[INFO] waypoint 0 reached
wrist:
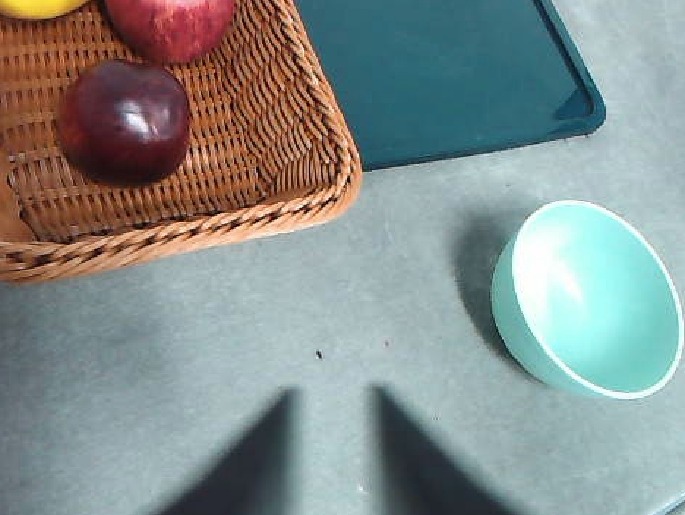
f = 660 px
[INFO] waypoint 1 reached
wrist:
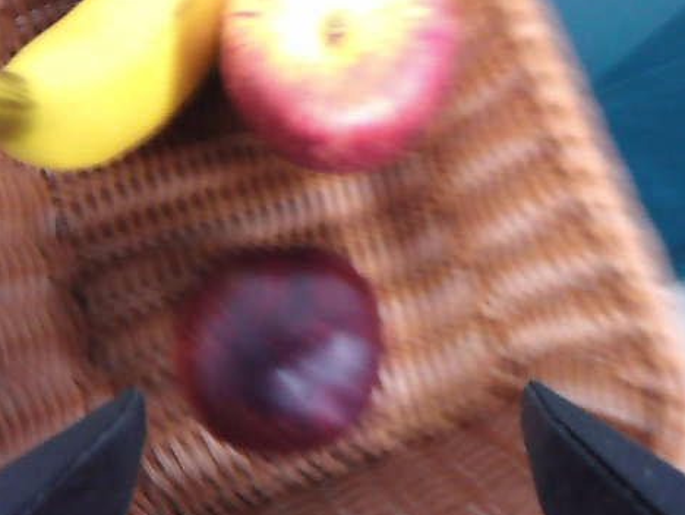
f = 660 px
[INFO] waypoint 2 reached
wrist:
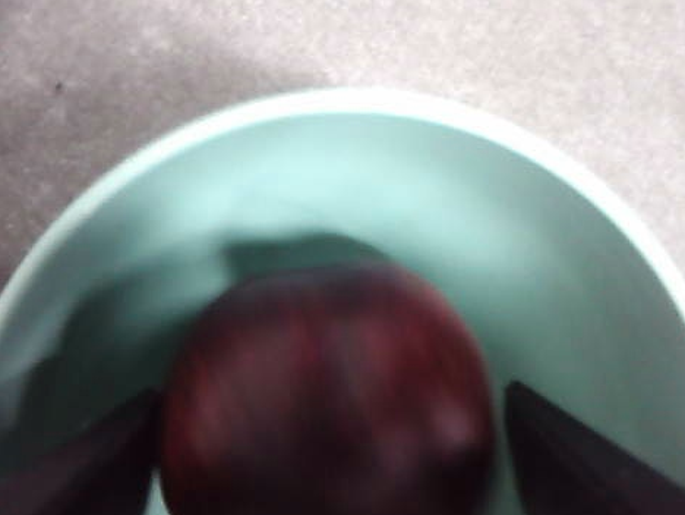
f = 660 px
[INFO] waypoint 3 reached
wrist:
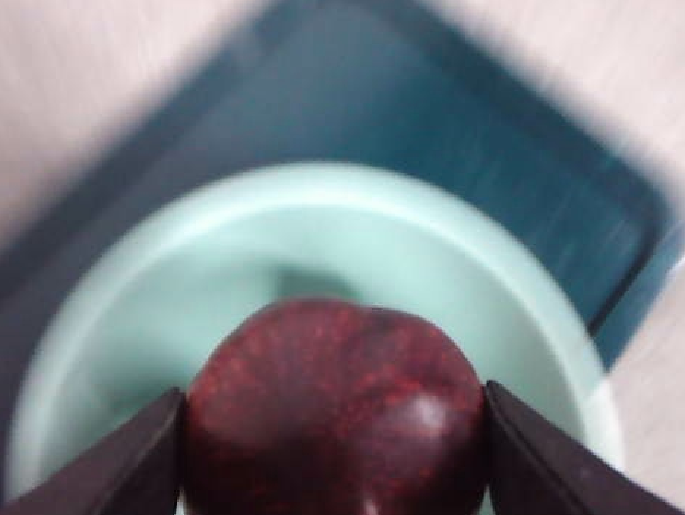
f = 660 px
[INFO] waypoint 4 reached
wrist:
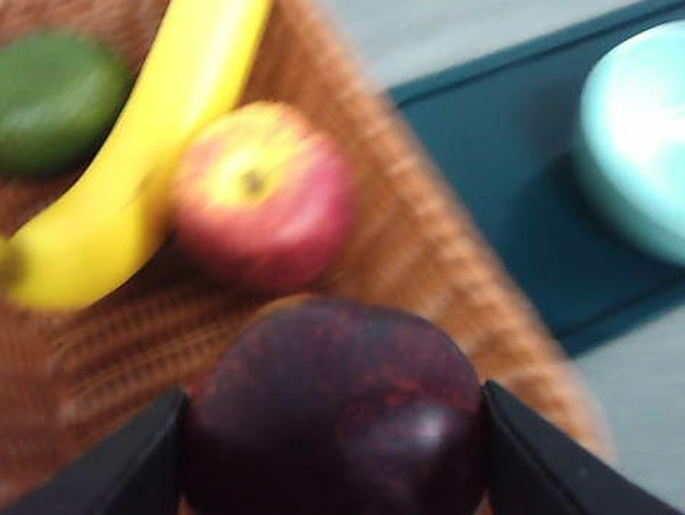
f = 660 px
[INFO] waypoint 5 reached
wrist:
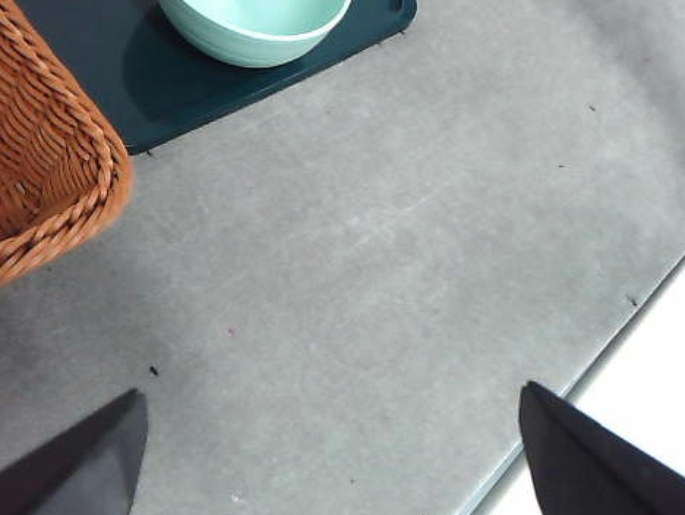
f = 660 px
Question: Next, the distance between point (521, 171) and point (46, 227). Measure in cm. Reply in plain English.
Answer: Just about 32.3 centimetres.

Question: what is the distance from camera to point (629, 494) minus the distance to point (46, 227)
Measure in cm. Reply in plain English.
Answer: Estimated -18.5 centimetres.

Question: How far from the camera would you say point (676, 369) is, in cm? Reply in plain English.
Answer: Maybe 44.8 centimetres.

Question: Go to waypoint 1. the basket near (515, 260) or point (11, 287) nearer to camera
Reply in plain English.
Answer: Point (11, 287) is the nearer one.

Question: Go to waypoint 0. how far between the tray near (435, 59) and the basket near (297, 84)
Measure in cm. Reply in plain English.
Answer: I get 16.6 centimetres.

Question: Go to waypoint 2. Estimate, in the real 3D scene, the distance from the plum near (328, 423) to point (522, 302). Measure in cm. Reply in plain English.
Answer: roughly 6.5 centimetres

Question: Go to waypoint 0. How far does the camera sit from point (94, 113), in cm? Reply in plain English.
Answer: It's roughly 30.2 centimetres from the lens.

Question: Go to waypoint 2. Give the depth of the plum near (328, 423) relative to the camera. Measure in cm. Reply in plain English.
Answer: Roughly 9.1 centimetres from the viewpoint.

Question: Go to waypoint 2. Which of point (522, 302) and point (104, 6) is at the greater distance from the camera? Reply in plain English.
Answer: I think point (104, 6).

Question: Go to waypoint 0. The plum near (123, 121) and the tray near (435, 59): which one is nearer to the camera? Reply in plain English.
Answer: The plum is closer to the camera.

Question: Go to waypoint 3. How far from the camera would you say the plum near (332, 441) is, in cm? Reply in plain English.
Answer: About 10.3 centimetres from the camera.

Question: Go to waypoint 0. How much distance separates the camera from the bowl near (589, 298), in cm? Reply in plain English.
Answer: It's roughly 45.9 centimetres from the lens.

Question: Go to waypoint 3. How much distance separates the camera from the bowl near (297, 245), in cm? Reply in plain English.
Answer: It's 17.3 centimetres away.

